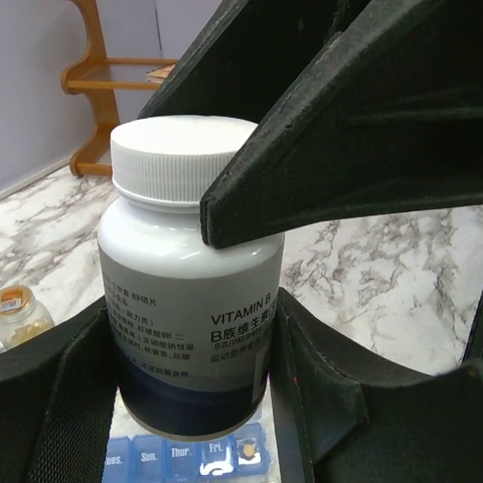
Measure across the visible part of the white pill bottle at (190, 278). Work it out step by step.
True size ≈ 4.4 cm
Endpoints: (104, 278), (278, 278)
Apparent size = 278 - 104 = 174 px
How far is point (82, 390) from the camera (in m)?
0.093
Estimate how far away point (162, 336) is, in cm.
9.8
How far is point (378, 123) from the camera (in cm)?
8.2
